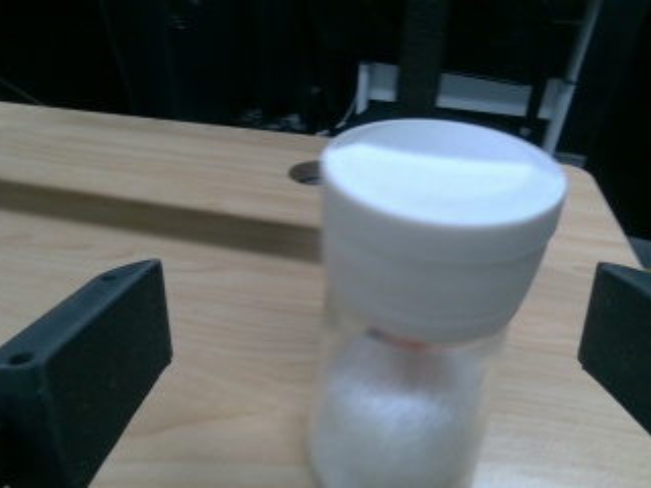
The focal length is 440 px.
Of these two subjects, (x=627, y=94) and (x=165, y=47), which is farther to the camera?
(x=165, y=47)

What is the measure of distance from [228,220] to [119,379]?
0.295 meters

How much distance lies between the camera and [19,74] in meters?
1.377

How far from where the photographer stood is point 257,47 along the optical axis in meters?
2.038

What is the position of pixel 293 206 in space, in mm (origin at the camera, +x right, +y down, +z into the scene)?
(-27, -33, 388)

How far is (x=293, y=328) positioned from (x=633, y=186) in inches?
38.39

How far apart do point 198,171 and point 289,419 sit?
28.7 cm

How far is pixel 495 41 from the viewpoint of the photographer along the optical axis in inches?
27.14

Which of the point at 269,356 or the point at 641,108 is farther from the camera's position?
the point at 641,108

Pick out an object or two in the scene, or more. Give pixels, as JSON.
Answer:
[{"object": "broad white screw cap", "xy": [440, 218]}]

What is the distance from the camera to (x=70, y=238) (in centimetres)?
33.7

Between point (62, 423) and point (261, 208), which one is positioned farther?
point (261, 208)

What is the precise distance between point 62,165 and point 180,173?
0.114 meters

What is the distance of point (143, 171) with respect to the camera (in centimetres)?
42.8

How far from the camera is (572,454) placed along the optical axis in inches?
8.18

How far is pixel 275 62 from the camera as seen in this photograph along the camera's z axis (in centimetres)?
207.2

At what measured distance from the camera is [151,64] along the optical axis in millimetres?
1496

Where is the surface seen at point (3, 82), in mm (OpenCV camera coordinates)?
(-983, -493, 1362)
